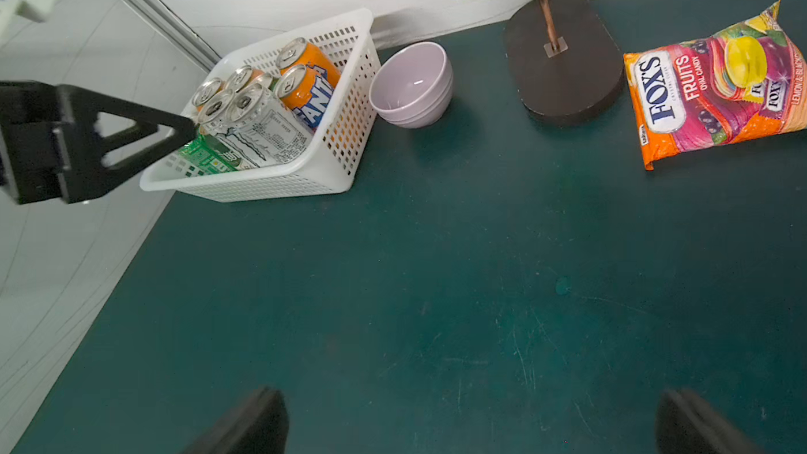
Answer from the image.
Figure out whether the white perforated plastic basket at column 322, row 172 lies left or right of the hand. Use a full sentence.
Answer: The side of the gripper that the white perforated plastic basket at column 322, row 172 is on is the left.
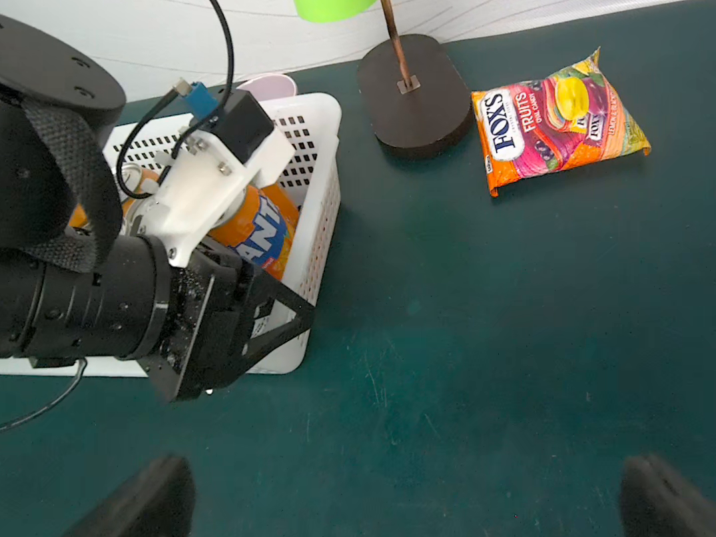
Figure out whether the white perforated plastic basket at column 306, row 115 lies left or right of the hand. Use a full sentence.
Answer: The side of the gripper that the white perforated plastic basket at column 306, row 115 is on is the left.
